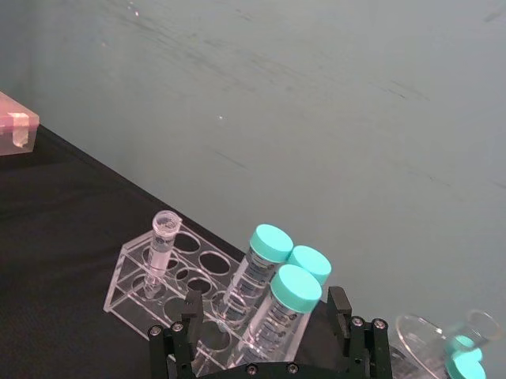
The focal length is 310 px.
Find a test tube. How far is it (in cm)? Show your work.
Location: (271, 245)
Endpoints: (224, 322), (280, 229)
Span in pixels = √((280 − 224)² + (322 − 229)²) = 109 px
True span ≈ 8.9 cm
Distance = focal length × true span / span in pixels = 310 × 8.9 / 109 = 25.3 cm
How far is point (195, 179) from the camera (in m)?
0.845
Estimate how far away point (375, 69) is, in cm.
61.7
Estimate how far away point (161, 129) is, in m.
0.836
